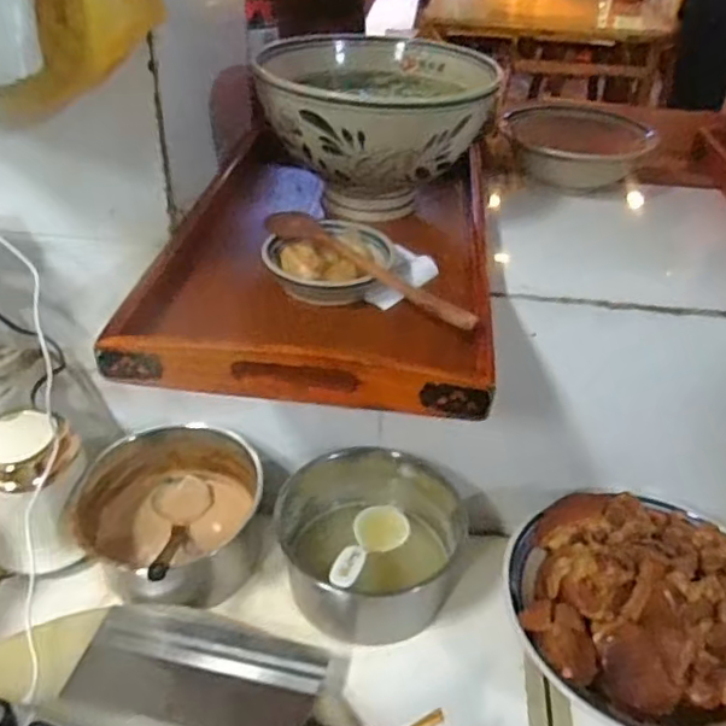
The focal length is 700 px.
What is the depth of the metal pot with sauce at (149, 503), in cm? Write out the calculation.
Endpoints: (68, 511), (259, 511)
True size: about 19.0 cm
Apparent size = 259 - 68 = 191 px
Depth = focal length * true size / apparent size = 700 * 19.0 / 191 = 69.6 cm
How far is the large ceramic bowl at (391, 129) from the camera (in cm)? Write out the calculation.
Endpoints: (252, 79), (503, 79)
True size: about 23.6 cm
Apparent size = 503 - 252 = 251 px
Depth = focal length * true size / apparent size = 700 * 23.6 / 251 = 65.8 cm
